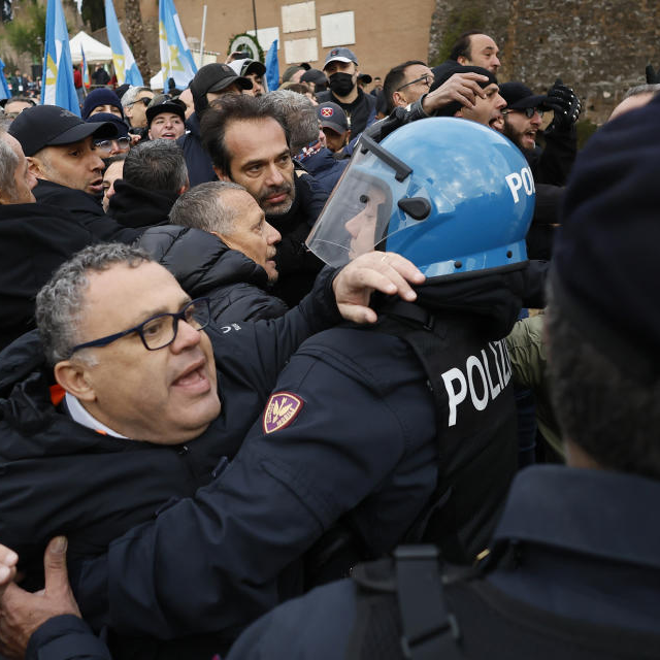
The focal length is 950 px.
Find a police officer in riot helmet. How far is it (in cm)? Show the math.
Location: (365, 399)
Edges: (204, 630), (522, 156)
Span in the image = sqrt((522 - 204)^2 + (630 - 156)^2) = 571 px
Actual span ≈ 73.7 cm
Distance = focal length * actual span / span in the image = 950 * 73.7 / 571 = 122.6 cm
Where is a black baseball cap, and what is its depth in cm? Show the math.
Location: (55, 128)
Edges: (8, 129), (117, 128)
Span in the image = sqrt((117 - 8)^2 + (129 - 128)^2) = 109 px
Actual span ≈ 28.6 cm
Distance = focal length * actual span / span in the image = 950 * 28.6 / 109 = 249.3 cm
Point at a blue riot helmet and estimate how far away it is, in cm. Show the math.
Location: (431, 200)
Edges: (322, 212), (532, 188)
Span in the image = sqrt((532 - 322)^2 + (212 - 188)^2) = 211 px
Actual span ≈ 29.2 cm
Distance = focal length * actual span / span in the image = 950 * 29.2 / 211 = 131.5 cm
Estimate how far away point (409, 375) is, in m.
1.207
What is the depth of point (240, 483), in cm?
117.6
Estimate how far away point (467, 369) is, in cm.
124.4
